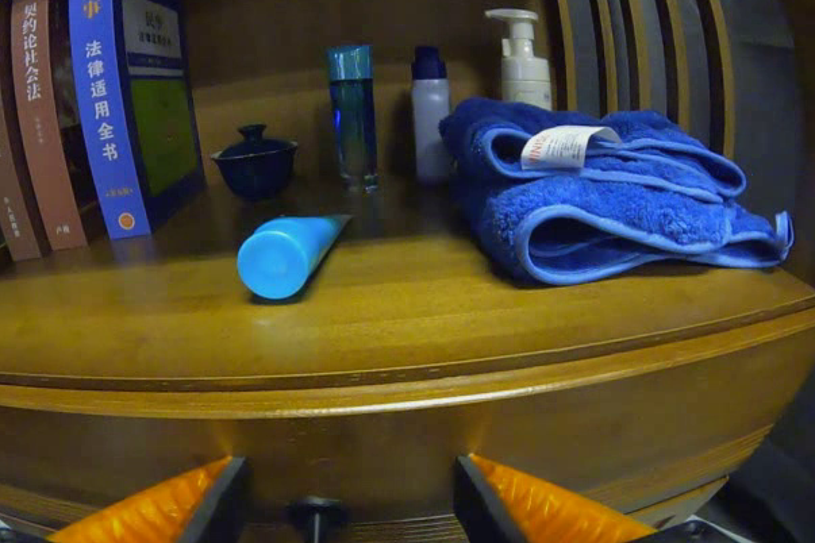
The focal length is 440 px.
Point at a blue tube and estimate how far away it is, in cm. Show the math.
Location: (289, 251)
Endpoints: (256, 228), (318, 268)
Size in pixels = sqrt((318 - 256)^2 + (268 - 228)^2) = 74 px
Real size: about 3.1 cm
Depth = focal length * real size / size in pixels = 440 * 3.1 / 74 = 18.4 cm
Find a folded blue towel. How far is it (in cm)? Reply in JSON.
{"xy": [604, 192], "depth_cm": 16.6}
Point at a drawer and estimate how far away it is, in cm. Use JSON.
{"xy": [341, 441], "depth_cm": 12.5}
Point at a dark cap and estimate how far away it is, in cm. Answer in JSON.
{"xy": [430, 65], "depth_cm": 33.2}
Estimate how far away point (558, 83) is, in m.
0.374
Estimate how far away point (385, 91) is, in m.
0.413
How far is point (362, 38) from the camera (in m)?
0.384
